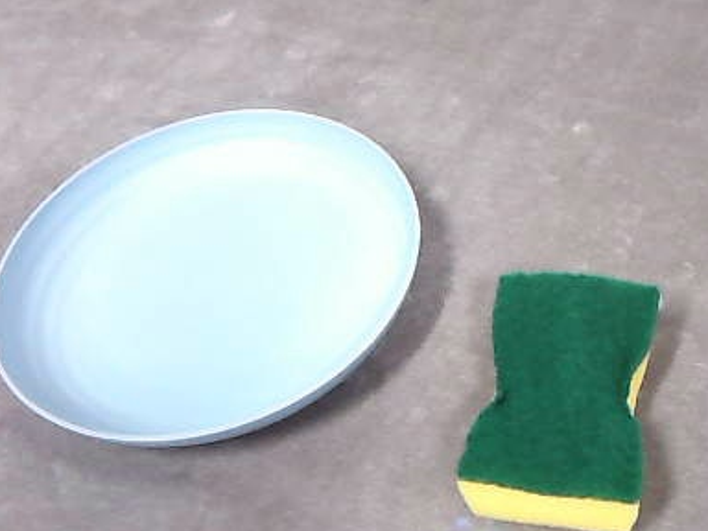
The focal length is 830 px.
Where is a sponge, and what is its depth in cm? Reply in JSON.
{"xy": [552, 458], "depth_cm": 29.9}
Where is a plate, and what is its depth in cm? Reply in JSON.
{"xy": [209, 277], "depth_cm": 40.0}
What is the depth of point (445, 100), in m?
0.46
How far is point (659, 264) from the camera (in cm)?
38.4
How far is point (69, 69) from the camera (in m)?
0.51
